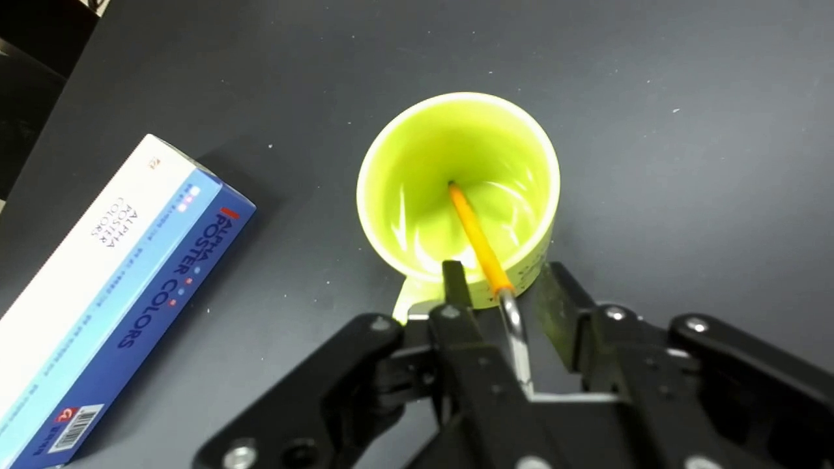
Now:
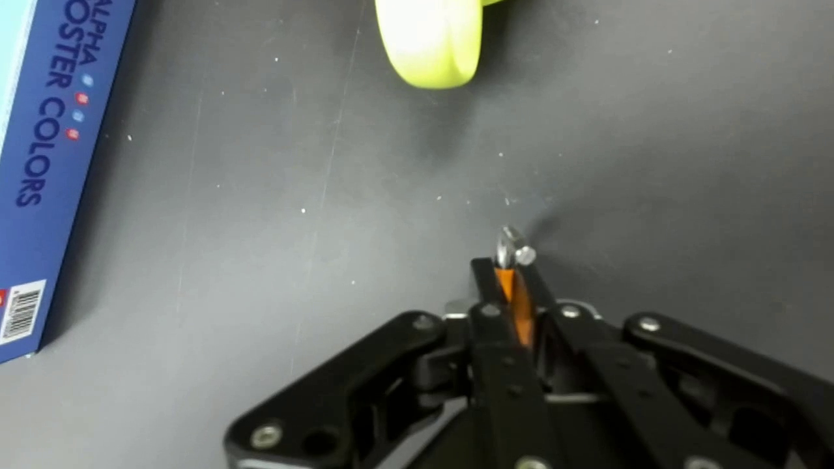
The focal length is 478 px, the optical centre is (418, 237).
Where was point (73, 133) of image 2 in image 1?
[173, 301]
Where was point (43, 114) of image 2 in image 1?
[163, 289]
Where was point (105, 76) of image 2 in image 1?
[207, 268]
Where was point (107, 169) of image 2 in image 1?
[183, 328]
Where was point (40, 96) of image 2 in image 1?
[167, 278]
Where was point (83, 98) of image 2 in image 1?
[189, 280]
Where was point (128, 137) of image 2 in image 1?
[207, 310]
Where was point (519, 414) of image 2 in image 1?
on the gripper
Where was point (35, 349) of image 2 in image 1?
[66, 462]
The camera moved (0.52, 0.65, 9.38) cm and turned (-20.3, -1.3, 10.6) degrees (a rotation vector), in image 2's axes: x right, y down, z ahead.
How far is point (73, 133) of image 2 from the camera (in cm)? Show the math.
Same point in image 1: (173, 301)
Lens distortion: small
With the camera's turn undone = (173, 301) rotated by (20.3, 1.3, -10.6) degrees = (187, 174)
Parallax in x = 187 − 73 = 114 px
Pixels from centre = 187 − 418 = -231 px
Depth = (focal length × move right − pixels from centre × move ahead) ÷ parallax = (478 × 0.52 − (-231) × 9.38) ÷ 114 = (248.56 − (-2166.78)) ÷ 114 = 2415.34 ÷ 114 = 21.2 cm
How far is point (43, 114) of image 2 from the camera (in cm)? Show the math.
Same point in image 1: (163, 289)
Lens distortion: small
With the camera's turn undone = (163, 289) rotated by (20.3, 1.3, -10.6) degrees = (173, 164)
Parallax in x = 173 − 43 = 130 px
Pixels from centre = 173 − 418 = -245 px
Depth = (focal length × move right − pixels from centre × move ahead) ÷ parallax = (478 × 0.52 − (-245) × 9.38) ÷ 130 = (248.56 − (-2298.1)) ÷ 130 = 2546.66 ÷ 130 = 19.6 cm
